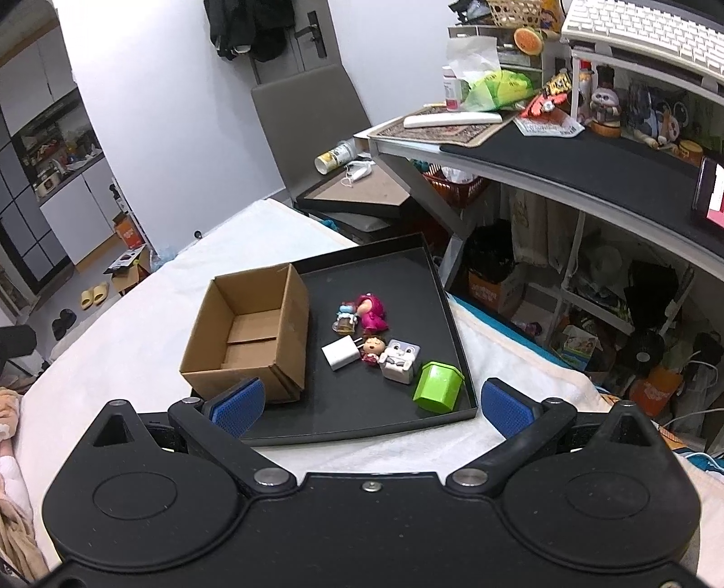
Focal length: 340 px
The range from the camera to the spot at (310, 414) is 17 inches.
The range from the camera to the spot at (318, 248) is 28 inches.
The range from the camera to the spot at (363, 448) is 15 inches.
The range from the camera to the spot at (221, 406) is 4 inches.
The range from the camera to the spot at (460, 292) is 39 inches.
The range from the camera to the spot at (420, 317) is 21 inches.
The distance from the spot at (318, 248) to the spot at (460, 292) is 18 inches.
